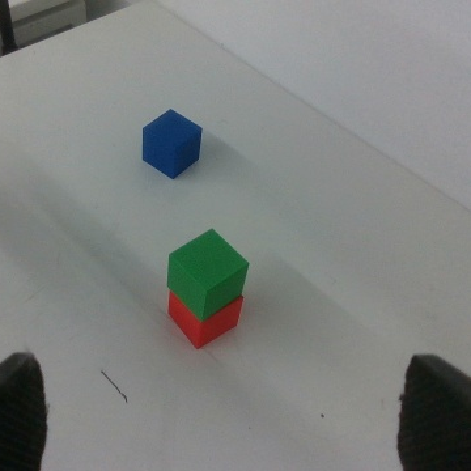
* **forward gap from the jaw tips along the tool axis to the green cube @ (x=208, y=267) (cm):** 36
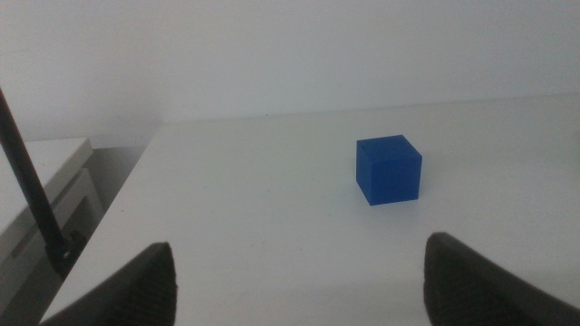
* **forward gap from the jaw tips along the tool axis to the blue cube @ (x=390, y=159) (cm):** 27
